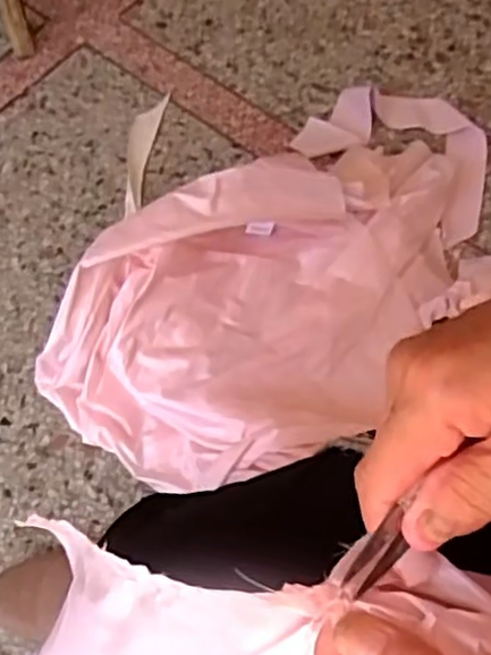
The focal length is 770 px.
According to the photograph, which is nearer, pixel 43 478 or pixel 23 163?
pixel 43 478

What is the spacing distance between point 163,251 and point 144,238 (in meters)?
0.043

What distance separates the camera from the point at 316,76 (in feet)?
3.785

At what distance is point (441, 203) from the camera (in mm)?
1019

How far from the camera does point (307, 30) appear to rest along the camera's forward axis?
1195mm

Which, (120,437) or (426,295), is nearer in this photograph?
(120,437)

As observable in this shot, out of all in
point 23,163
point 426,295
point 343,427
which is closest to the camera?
point 343,427

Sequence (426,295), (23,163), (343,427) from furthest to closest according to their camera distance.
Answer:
1. (23,163)
2. (426,295)
3. (343,427)

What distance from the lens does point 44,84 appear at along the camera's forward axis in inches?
43.72

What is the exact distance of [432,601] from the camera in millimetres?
285

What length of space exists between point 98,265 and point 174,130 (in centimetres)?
33.1

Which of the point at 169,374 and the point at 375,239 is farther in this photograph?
the point at 375,239

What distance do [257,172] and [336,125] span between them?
276mm

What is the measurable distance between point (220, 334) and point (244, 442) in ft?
0.470

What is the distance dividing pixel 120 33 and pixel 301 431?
699mm

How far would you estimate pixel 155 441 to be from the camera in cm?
83.9

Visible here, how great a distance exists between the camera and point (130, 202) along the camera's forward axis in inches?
39.61

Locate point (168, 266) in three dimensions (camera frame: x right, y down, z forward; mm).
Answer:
(-86, -63, 856)

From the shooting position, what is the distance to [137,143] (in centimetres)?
107.0

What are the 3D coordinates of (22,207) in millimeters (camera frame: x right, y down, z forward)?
(-290, -150, 1003)

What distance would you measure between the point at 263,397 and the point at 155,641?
0.508 meters

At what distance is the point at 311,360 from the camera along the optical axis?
86.7 cm

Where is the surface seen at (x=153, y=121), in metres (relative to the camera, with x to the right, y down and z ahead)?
(-0.128, -0.275, 1.086)
